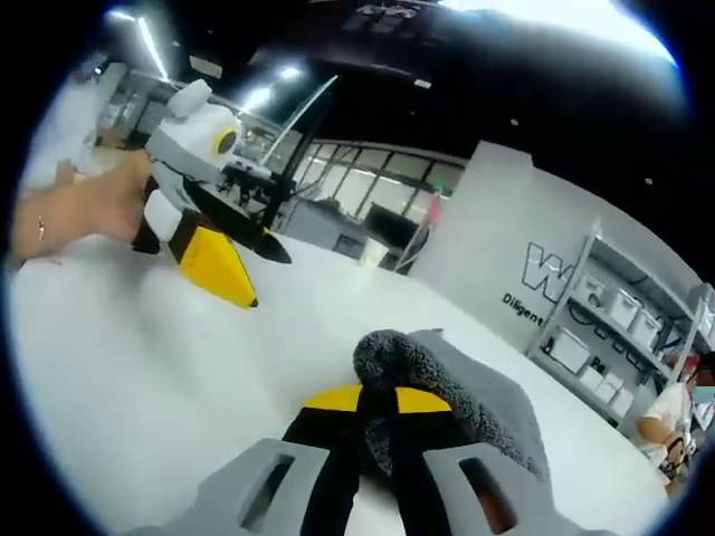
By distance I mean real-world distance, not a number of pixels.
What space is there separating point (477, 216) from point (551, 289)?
120.6cm

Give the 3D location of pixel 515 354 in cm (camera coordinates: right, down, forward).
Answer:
(51.8, 27.2, 70.4)

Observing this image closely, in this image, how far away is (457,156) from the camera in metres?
3.382

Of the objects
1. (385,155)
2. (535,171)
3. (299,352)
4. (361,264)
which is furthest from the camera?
(385,155)

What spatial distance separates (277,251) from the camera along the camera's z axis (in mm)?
246

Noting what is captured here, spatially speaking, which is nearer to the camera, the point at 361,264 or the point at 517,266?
the point at 361,264

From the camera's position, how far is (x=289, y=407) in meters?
0.141

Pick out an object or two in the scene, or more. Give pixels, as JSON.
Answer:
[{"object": "fuzzy grey towel", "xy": [459, 385]}]

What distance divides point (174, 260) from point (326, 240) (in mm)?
2095

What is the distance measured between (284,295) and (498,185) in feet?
9.503

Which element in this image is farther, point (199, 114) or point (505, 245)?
point (505, 245)

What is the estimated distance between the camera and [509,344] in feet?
7.148

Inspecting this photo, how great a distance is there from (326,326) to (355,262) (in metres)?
0.460

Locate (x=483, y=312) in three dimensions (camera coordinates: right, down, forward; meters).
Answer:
(1.254, 0.374, 2.424)

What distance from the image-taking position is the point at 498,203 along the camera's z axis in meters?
2.390

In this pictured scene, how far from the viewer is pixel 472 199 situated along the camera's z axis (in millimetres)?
2562

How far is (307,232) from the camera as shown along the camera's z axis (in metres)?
2.452

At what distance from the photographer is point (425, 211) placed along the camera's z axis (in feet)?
12.268
